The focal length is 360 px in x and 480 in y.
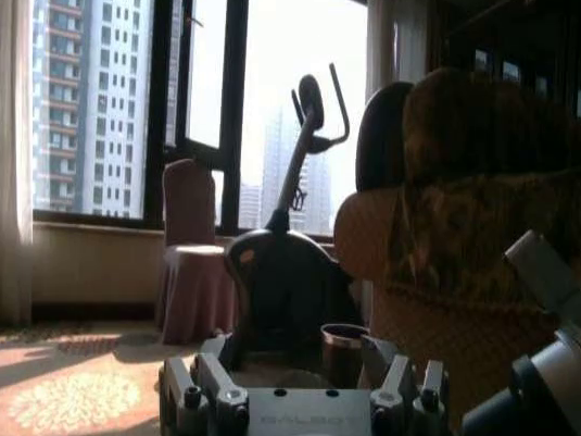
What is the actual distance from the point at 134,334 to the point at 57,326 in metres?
0.484

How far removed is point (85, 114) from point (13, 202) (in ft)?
2.135

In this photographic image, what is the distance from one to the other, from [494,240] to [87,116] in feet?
8.654

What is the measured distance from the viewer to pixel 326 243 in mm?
3194

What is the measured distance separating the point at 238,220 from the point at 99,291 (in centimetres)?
111.8

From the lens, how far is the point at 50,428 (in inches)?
44.19

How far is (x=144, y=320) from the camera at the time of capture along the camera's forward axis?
2.426 metres

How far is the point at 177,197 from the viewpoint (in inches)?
99.33

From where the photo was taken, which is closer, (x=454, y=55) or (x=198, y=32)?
(x=198, y=32)

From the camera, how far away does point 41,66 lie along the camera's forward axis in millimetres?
2344

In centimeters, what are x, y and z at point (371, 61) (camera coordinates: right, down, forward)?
(75.0, -108.5, 332.6)

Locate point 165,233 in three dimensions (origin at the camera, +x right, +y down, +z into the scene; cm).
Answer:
(-87.8, 8.0, 245.1)

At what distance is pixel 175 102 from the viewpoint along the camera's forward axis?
8.943ft

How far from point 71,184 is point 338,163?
2174 millimetres

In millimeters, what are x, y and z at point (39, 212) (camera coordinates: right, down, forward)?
(-1677, -28, 2302)

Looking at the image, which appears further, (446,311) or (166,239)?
(166,239)

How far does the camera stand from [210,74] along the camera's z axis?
2.854m

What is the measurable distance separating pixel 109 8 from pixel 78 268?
1.411m

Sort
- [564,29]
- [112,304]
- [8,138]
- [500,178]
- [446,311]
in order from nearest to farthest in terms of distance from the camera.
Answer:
[500,178] → [446,311] → [8,138] → [112,304] → [564,29]

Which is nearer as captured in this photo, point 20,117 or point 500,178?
point 500,178

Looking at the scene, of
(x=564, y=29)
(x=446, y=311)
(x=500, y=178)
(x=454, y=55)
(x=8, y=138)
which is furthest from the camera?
(x=454, y=55)

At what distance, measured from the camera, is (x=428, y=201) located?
2.741 ft

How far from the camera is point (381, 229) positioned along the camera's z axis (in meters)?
0.966
